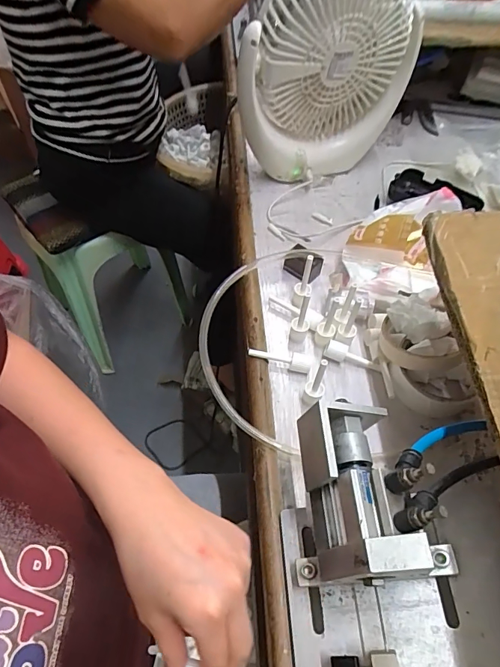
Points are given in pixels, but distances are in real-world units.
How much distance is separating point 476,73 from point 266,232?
0.440 meters

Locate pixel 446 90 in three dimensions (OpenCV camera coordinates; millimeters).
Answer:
(292, -347, 750)

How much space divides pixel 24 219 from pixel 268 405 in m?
0.822

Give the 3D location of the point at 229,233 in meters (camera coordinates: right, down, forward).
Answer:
(-0.046, -0.184, 0.910)

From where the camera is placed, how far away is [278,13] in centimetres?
50.1

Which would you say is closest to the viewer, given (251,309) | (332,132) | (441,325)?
(441,325)

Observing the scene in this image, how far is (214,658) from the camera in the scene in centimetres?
20.1

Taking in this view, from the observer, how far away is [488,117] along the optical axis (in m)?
0.737

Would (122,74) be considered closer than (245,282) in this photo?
No

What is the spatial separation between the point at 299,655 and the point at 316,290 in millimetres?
376

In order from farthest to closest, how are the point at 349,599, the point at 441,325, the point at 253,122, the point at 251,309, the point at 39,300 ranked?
the point at 39,300 → the point at 253,122 → the point at 251,309 → the point at 441,325 → the point at 349,599

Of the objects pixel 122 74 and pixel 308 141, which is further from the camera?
pixel 122 74

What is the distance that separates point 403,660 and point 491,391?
188mm

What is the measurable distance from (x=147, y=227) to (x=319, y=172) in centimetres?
45.2

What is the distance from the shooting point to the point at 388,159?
2.178ft

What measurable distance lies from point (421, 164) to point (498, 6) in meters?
0.178

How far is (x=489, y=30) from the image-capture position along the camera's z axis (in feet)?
2.046

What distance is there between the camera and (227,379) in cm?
114.9

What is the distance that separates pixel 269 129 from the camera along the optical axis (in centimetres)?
57.7

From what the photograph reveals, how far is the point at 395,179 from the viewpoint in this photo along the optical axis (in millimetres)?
604

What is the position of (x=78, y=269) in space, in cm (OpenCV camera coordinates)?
(-40.8, -13.4, 102.5)

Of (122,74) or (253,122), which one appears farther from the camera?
(122,74)

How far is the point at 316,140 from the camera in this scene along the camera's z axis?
60.8cm
